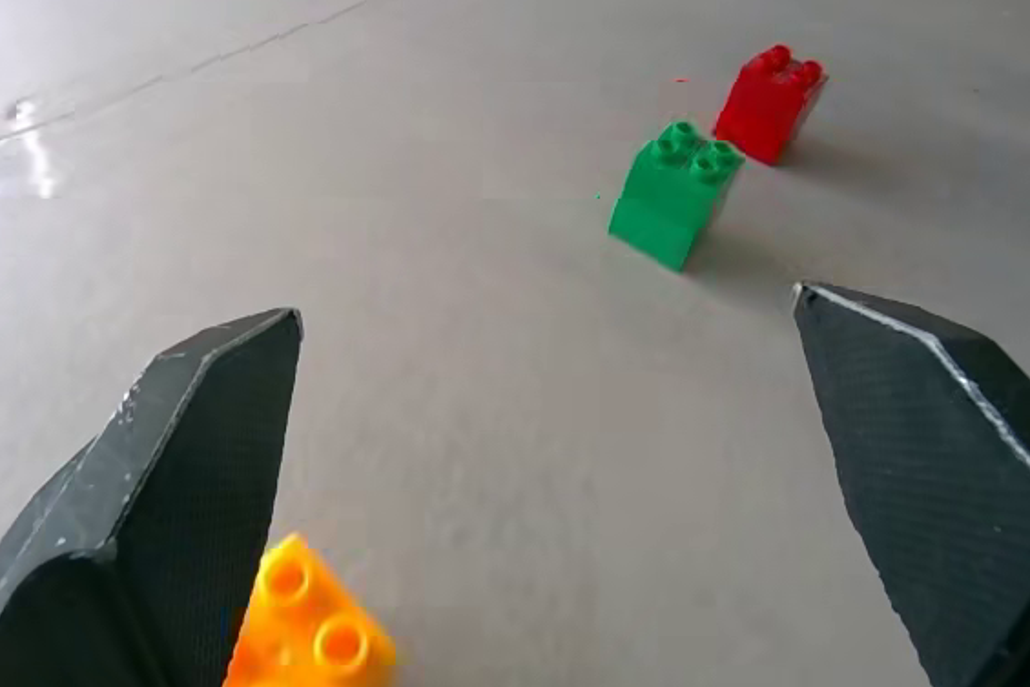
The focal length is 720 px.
Please work out how wide the green cube at (679, 177) is.
3.2 cm
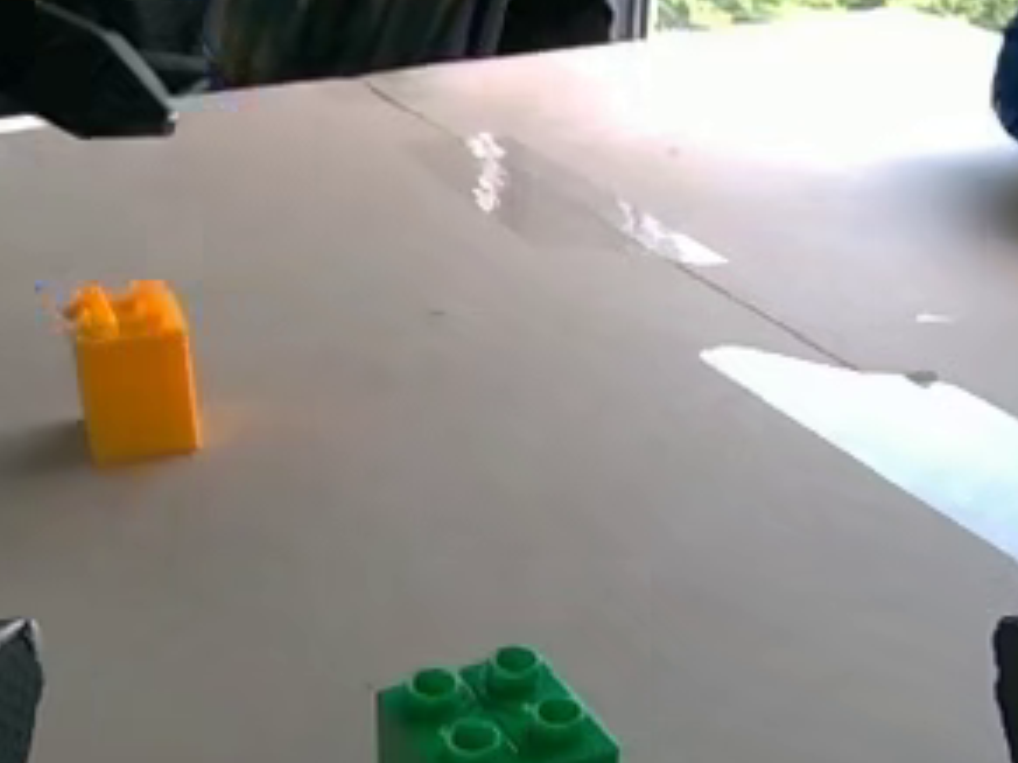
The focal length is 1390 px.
Please work out how wide the yellow cube at (134, 348) is.
1: 12.2 cm 2: 7.7 cm 3: 3.1 cm 4: 4.9 cm
3
